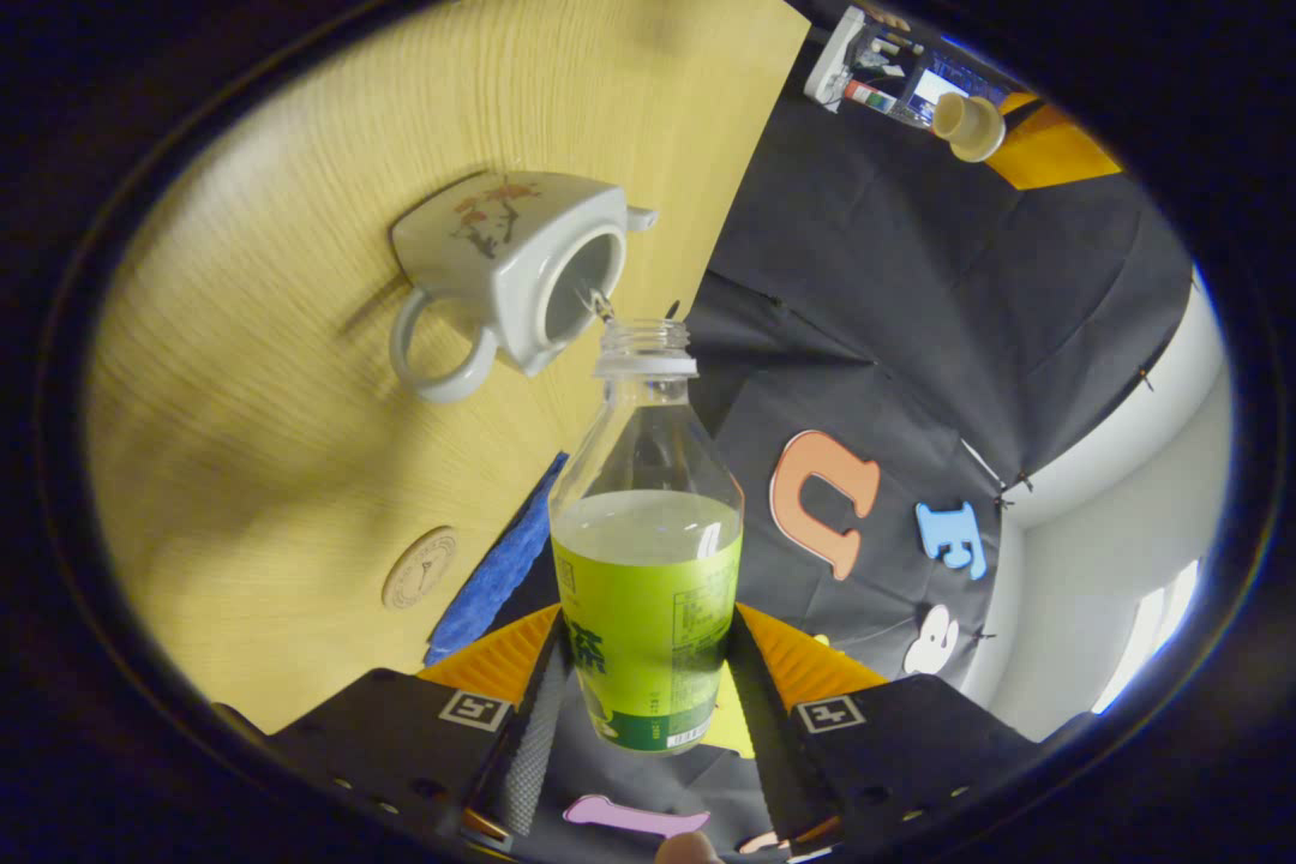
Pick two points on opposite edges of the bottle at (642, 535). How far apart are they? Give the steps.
Real span ~ 5.4 cm
Edge pixels: (551, 534), (741, 538)
Apparent span = sqrt((741 - 551)**2 + (538 - 534)**2) = 190 px
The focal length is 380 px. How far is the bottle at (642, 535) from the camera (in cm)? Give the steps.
Depth = focal length * real span / apparent span = 380 * 5.4 / 190 = 10.8 cm
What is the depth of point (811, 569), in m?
0.713
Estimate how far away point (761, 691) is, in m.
0.080
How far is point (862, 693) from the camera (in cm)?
6.3
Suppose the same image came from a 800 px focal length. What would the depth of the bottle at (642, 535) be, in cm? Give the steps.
Depth = focal length * real span / apparent span = 800 * 5.4 / 190 = 22.7 cm
